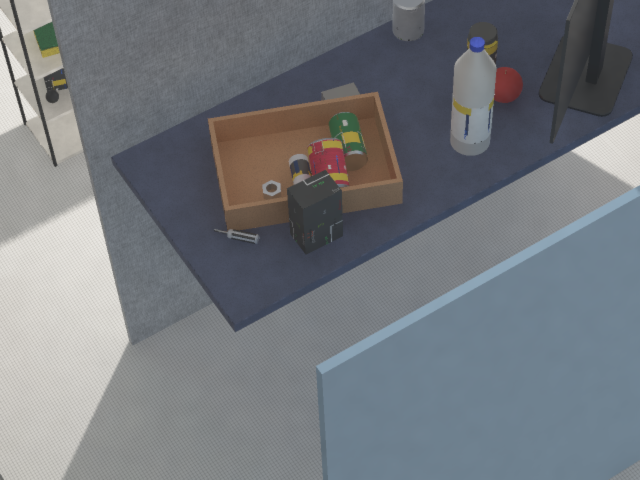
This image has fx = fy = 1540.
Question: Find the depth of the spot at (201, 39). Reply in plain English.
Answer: About 352cm.

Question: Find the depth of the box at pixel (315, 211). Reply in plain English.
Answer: About 313cm.

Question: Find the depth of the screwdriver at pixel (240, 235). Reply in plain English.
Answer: About 324cm.

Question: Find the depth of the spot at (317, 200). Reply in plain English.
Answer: About 311cm.

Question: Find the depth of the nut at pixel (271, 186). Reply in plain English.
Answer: About 332cm.

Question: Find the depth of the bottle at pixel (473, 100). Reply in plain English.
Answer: About 323cm.

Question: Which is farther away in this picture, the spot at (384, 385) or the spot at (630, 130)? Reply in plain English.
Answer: The spot at (630, 130) is deeper.

